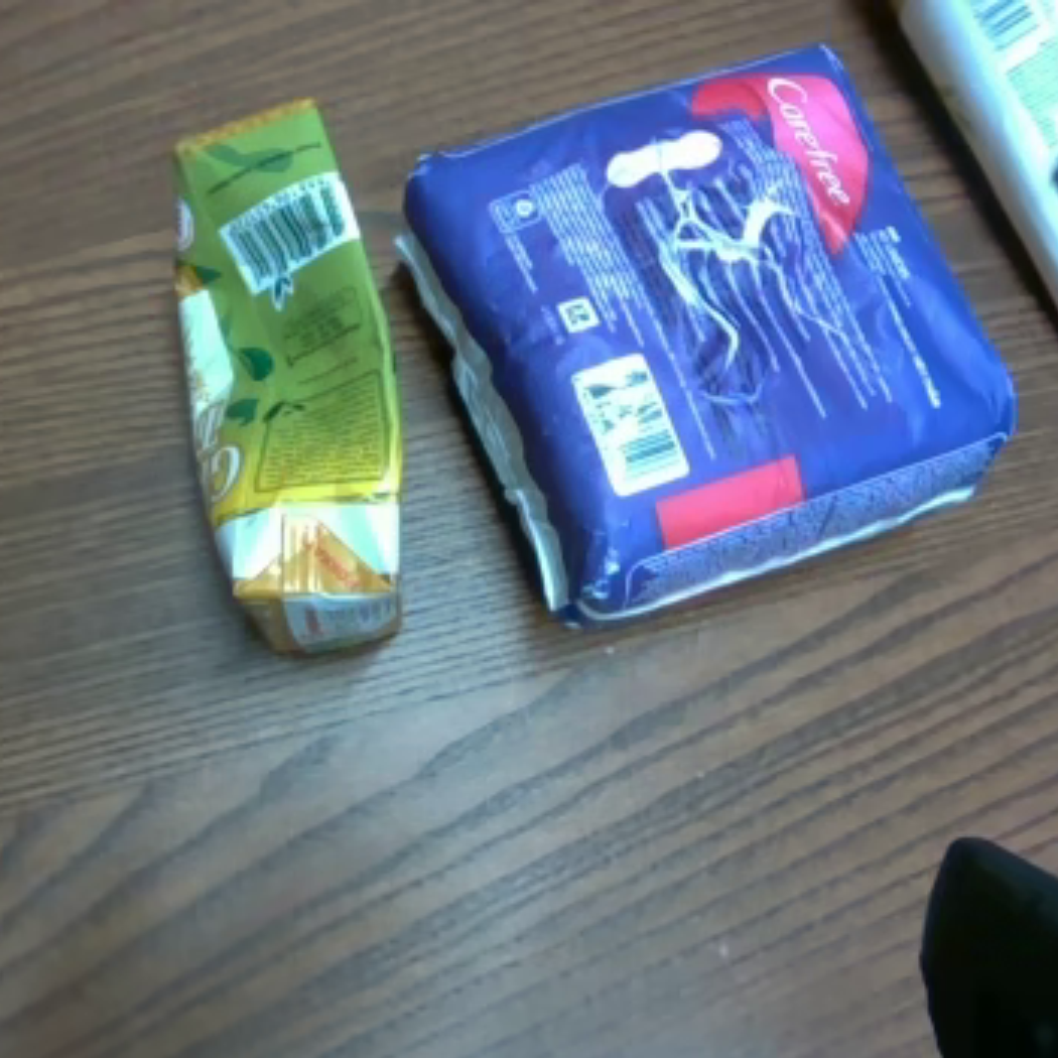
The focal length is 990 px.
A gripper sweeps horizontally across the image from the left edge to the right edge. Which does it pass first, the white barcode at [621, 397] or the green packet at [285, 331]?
the green packet
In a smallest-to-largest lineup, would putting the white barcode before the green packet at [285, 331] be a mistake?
no
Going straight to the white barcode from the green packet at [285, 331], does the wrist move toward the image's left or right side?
right
